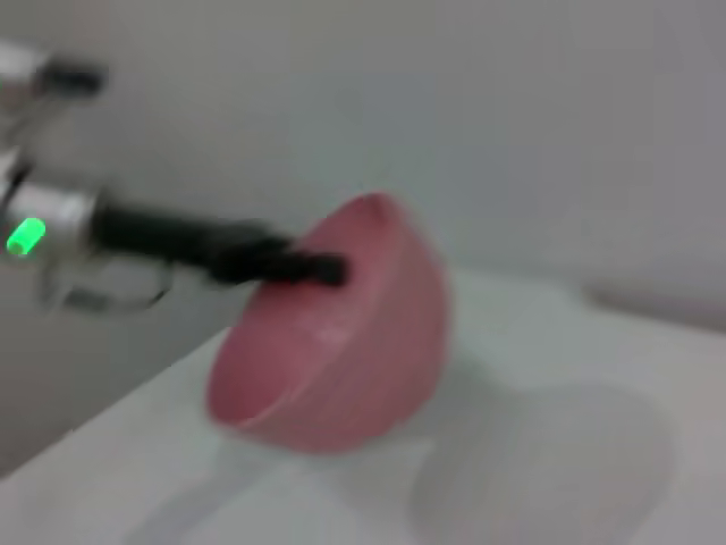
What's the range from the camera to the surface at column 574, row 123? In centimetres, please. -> 45.9
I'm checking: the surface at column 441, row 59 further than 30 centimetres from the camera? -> Yes.
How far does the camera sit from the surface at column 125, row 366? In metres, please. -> 1.191
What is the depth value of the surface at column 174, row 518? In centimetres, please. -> 51.5
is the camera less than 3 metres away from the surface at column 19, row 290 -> Yes.
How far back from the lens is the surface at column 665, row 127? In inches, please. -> 16.3
